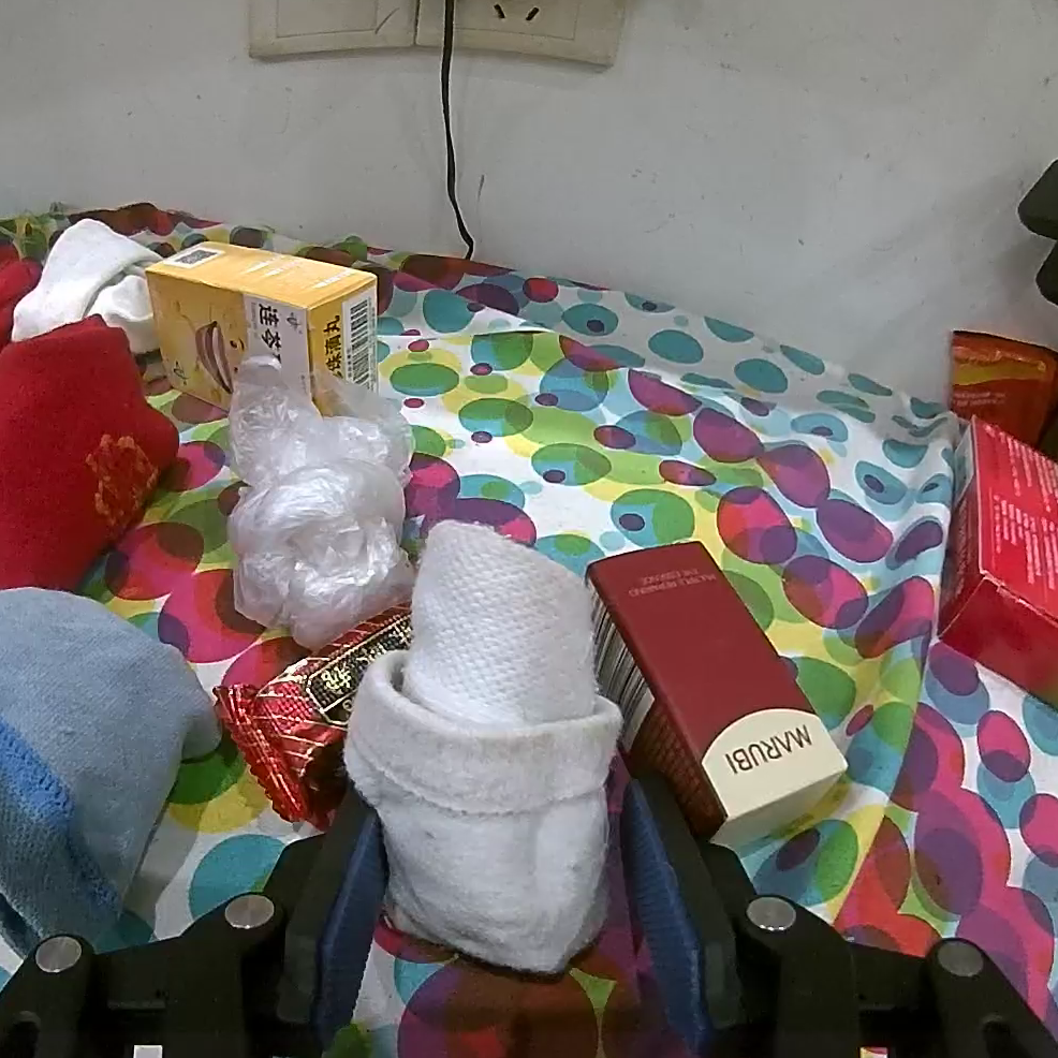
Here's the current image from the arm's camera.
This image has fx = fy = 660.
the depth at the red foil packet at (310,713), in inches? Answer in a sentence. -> The z-distance from the camera to the red foil packet at (310,713) is 4.6 in.
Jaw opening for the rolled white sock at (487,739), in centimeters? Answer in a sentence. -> To fit around the rolled white sock at (487,739), the fingers should spread 4.2 cm.
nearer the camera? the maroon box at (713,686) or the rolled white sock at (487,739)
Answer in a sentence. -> In the depth comparison of the maroon box at (713,686) and the rolled white sock at (487,739), the closer one is the rolled white sock.
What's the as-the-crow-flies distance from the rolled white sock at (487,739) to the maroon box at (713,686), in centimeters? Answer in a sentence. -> The 3D distance between the rolled white sock at (487,739) and the maroon box at (713,686) comes to 4.9 cm.
